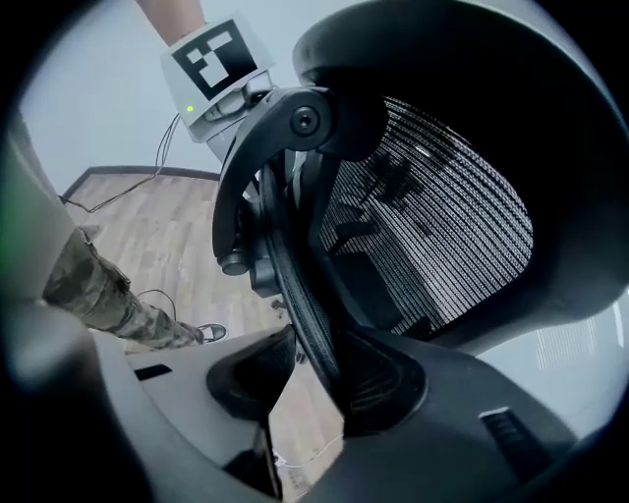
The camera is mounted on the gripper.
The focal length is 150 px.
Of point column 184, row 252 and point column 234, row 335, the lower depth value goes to point column 234, row 335.
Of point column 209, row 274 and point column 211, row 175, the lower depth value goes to point column 209, row 274.
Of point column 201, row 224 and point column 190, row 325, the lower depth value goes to point column 190, row 325.
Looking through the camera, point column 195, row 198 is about 1.132 m away.
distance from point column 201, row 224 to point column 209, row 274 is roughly 0.472 m
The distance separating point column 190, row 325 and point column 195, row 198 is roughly 1.130 m.
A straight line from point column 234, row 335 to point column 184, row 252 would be 0.657 m long.
